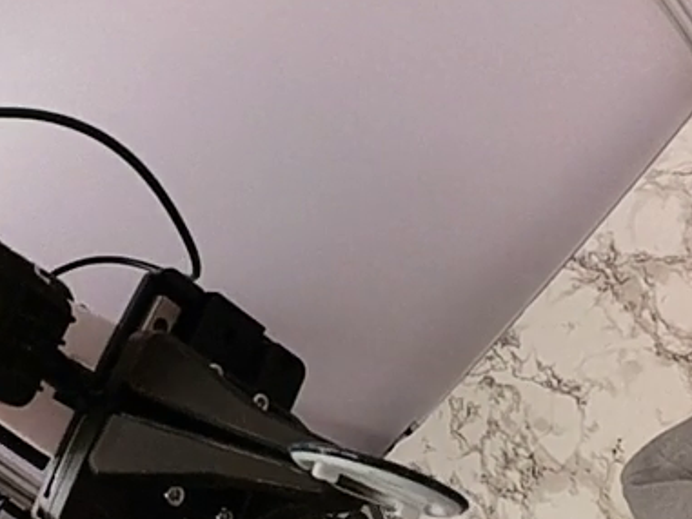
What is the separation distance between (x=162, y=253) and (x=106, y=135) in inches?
5.60

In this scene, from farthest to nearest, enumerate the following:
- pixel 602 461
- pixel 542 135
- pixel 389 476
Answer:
pixel 542 135, pixel 602 461, pixel 389 476

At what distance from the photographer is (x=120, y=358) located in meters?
0.193

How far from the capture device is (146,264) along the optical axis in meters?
0.631

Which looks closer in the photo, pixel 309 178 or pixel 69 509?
pixel 69 509

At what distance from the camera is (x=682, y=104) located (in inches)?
29.79

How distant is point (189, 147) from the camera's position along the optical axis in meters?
0.653

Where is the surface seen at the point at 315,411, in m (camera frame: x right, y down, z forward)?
(-0.038, 0.182, 0.741)

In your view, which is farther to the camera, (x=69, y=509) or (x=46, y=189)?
(x=46, y=189)

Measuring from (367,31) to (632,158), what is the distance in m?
0.364

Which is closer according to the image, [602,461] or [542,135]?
[602,461]

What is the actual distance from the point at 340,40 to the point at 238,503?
0.569 metres

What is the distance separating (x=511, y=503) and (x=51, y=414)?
16.45 inches

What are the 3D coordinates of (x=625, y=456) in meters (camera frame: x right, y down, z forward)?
(0.214, 0.150, 0.432)

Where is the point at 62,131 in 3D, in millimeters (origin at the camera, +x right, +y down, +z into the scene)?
(-305, -140, 622)

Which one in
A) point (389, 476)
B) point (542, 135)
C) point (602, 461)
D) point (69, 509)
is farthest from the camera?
point (542, 135)

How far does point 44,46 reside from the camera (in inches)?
23.50

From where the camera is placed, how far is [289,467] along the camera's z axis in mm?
150

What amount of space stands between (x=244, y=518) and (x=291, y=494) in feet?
0.141

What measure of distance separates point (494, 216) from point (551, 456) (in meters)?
0.321

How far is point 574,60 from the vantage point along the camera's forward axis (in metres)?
0.718

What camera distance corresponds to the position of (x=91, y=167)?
63.7 centimetres

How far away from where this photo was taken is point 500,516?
49.6cm
